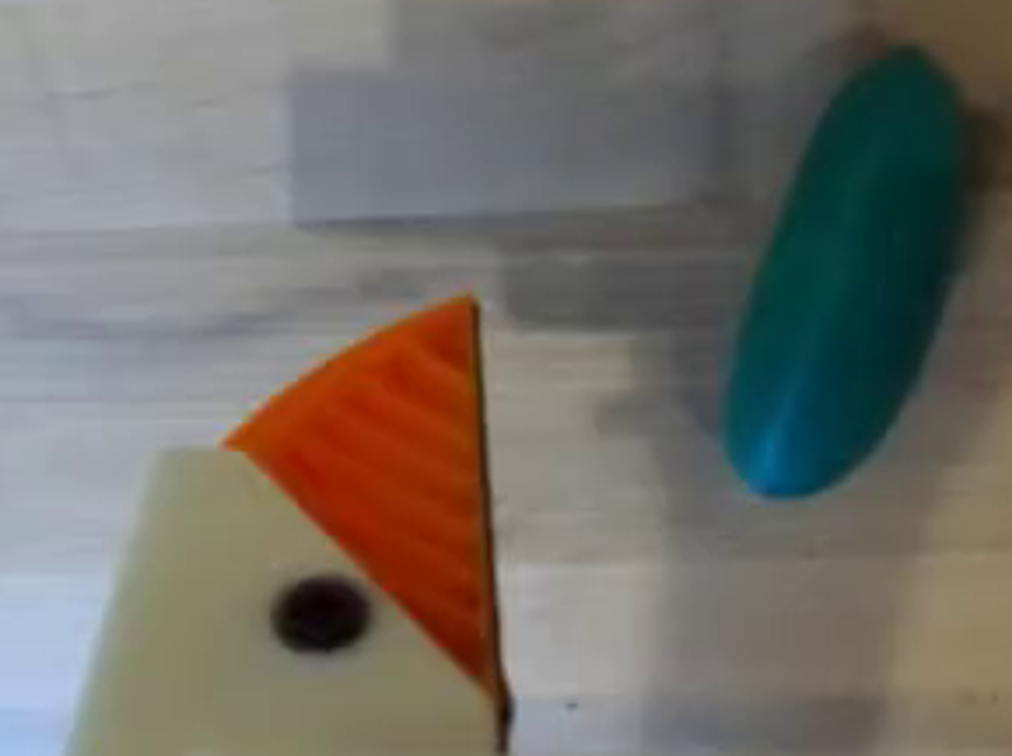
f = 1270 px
Tell me the width of the vegetable at (852, 271) in the real world.
1: 2 cm
2: 3 cm
2: 3 cm
How long is the vegetable at (852, 271) at its longest point?
1: 2 cm
2: 1 cm
3: 4 cm
4: 9 cm
4: 9 cm
What distance is the vegetable at (852, 271) from the camera at?
1: 43 cm
2: 21 cm
2: 21 cm
